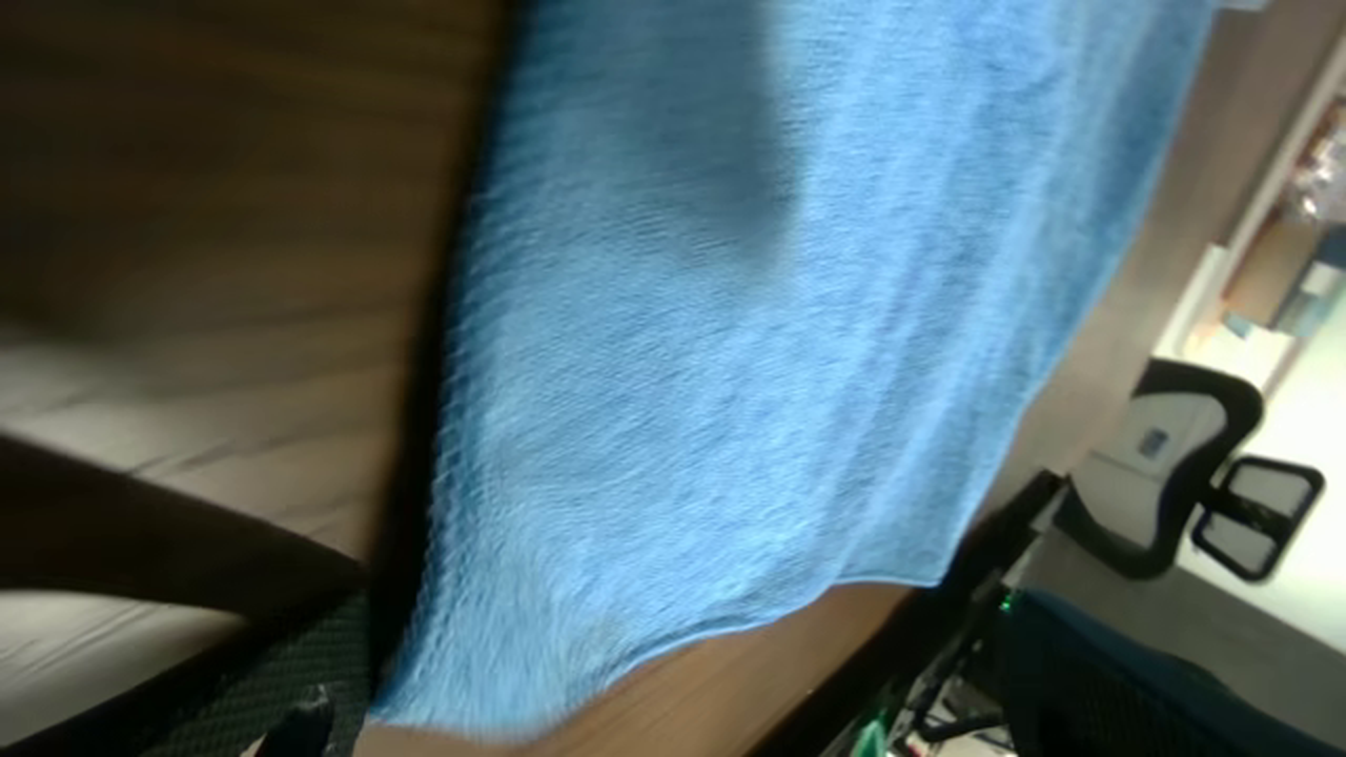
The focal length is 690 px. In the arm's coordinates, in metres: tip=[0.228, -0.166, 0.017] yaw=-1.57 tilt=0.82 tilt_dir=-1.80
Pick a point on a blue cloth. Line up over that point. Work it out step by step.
Blue cloth: at (810, 200)
Going straight down, the gripper lands at: (540, 510)
Offset right in the picture ~ 0.066 m
Offset up in the picture ~ 0.035 m
Picture right, in the arm's axes = (cos(yaw), sin(yaw)) = (cos(-1.57), sin(-1.57)) = (0.001, -1.000)
Picture up, in the arm's axes = (-sin(yaw), cos(yaw)) = (1.000, 0.001)
Move = offset right * picture right + offset up * picture up = 0.066 * (0.001, -1.000) + 0.035 * (1.000, 0.001) = (0.035, -0.066) m
New position = tip + move = (0.228, -0.166) + (0.035, -0.066) = (0.263, -0.232) m
Distance to move = sqrt(0.035**2 + (-0.066)**2) = 0.075 m
Lined up before moving (within 0.02 m)? 0.075 >= 0.02, so no
